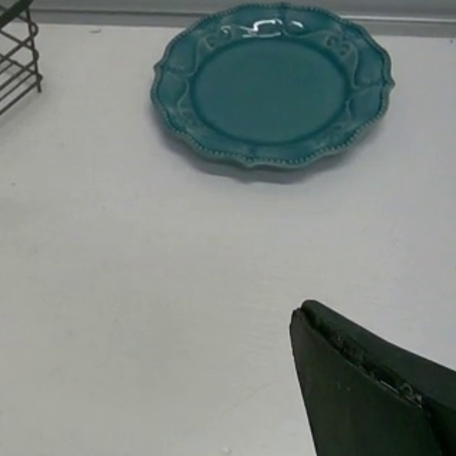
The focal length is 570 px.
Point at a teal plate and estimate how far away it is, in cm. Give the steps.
Pixel: (263, 85)
Edge pixels: (154, 77), (388, 93)
Size in pixels = √((388 - 154)² + (93 - 77)²) = 235 px
Physical size ≈ 19.4 cm
Distance = focal length × physical size / size in pixels = 570 × 19.4 / 235 = 47.1 cm
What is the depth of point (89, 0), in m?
0.638
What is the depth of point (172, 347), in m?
0.381
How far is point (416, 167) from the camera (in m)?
0.435
